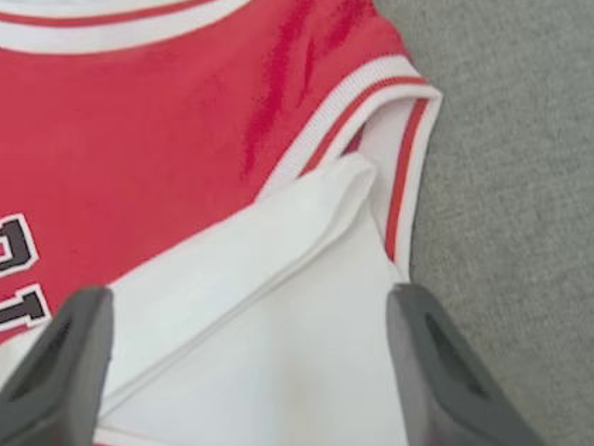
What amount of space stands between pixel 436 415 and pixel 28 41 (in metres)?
0.23

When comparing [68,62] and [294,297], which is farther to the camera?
[68,62]

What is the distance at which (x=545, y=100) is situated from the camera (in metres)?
0.20

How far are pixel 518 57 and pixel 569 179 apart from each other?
4.1cm

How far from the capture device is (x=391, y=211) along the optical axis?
0.19 m

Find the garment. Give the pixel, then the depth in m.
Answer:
[47, 192], 0.234 m

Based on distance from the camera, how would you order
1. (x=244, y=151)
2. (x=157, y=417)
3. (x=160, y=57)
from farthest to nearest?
(x=160, y=57) → (x=244, y=151) → (x=157, y=417)

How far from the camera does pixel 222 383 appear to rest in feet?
0.60

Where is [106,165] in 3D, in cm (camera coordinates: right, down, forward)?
(-6.3, -1.9, 22.9)

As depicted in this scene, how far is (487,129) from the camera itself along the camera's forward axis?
0.20 metres

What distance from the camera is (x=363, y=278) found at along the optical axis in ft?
0.60

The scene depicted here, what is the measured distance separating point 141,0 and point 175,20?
0.02m

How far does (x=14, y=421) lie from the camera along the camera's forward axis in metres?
0.08

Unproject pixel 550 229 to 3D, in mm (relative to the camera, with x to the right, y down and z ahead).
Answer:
(66, 2, 185)

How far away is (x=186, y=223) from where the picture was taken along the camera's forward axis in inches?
8.25

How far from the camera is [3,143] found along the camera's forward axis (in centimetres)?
24.8

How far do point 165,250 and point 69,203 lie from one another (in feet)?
0.14

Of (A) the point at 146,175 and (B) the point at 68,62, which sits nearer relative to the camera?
(A) the point at 146,175
